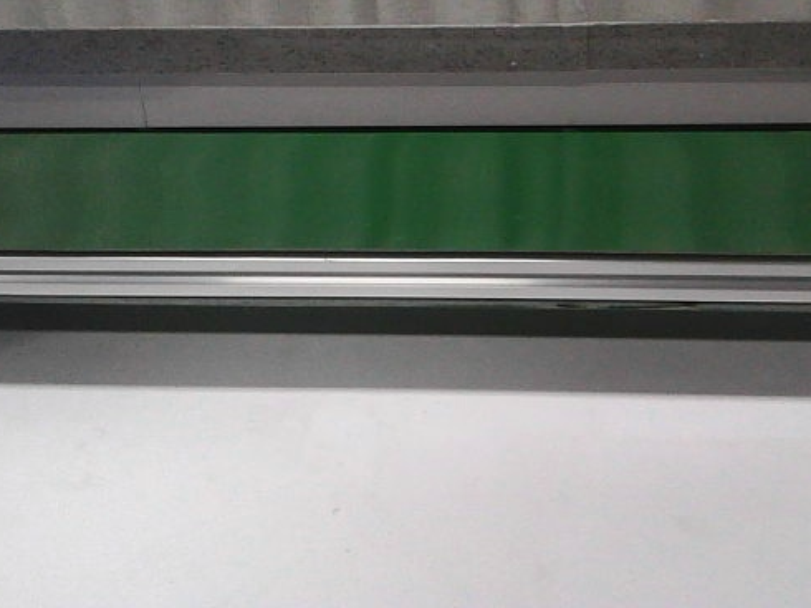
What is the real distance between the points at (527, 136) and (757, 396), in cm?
19.2
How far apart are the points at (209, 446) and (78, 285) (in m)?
0.10
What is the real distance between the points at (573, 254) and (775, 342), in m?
0.13
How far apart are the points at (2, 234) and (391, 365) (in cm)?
18.9
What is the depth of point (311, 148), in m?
0.47
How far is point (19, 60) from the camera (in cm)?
67.1
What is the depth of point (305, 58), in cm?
65.9
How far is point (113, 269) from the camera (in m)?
0.37
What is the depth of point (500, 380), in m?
0.38
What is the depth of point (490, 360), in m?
0.40
